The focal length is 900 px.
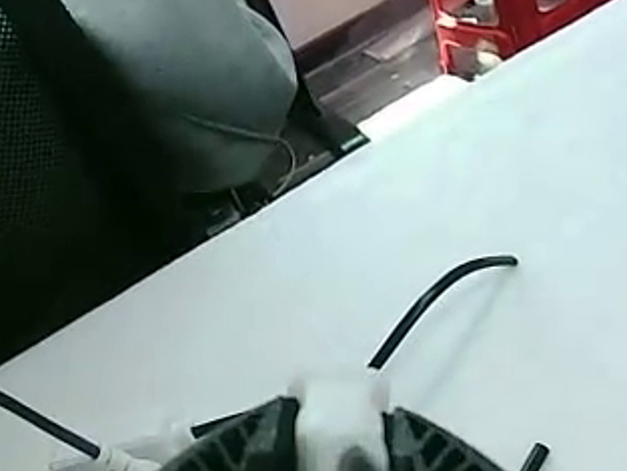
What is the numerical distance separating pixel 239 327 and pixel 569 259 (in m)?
0.149

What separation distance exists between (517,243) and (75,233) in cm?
33.3

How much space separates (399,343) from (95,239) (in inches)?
12.54

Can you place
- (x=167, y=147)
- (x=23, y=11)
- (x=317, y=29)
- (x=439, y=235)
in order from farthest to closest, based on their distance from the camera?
(x=317, y=29) > (x=167, y=147) > (x=23, y=11) > (x=439, y=235)

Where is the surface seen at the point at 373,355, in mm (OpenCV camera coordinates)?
(24, 48, 360)

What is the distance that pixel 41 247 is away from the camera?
59.5cm

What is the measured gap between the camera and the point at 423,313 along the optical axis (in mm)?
365

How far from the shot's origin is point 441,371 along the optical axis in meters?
0.338

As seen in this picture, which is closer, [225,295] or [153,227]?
[225,295]

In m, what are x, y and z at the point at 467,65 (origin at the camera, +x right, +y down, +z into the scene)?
(0.278, -0.306, 1.635)

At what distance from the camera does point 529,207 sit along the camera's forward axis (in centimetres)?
38.9

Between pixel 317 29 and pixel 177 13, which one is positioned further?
pixel 317 29

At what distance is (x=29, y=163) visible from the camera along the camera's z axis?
0.570 metres

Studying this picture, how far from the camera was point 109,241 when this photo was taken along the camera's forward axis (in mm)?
620

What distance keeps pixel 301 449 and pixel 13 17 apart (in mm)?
468

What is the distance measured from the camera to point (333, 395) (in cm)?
13.0

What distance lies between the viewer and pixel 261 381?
375mm

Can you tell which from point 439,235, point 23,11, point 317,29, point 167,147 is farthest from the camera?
point 317,29

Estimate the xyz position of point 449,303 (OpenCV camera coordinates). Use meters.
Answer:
(0.055, 0.028, 0.364)

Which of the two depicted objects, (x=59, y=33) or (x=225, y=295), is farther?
(x=59, y=33)

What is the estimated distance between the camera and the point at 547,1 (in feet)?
5.124

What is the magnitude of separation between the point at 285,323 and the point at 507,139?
0.141m

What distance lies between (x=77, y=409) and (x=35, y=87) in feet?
0.740
